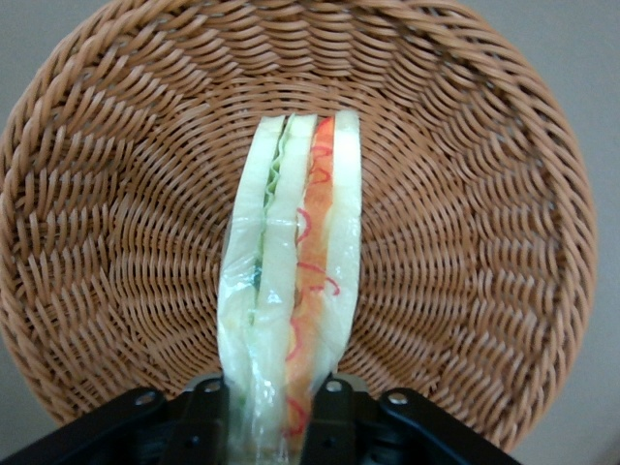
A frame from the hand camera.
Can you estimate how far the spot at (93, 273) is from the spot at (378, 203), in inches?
Around 6.7 in.
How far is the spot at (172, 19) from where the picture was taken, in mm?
Around 158 mm.
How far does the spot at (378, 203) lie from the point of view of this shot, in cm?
Around 21.0 cm.
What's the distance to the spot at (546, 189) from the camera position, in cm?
Around 16.9 cm.
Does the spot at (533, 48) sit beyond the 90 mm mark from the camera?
Yes.
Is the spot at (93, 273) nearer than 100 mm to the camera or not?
No.
